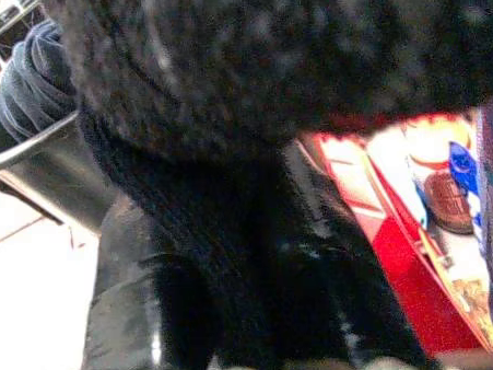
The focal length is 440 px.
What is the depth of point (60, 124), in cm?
35.1
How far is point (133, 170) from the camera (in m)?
0.057
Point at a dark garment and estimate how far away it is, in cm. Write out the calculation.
Pixel: (37, 94)
Edge pixels: (14, 48), (57, 120)
Span in pixels = sqrt((57 - 14)^2 + (120 - 48)^2) = 84 px
Real span ≈ 6.7 cm
Distance from the camera = focal length * real span / span in pixels = 440 * 6.7 / 84 = 35.1 cm
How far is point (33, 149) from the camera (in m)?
0.358
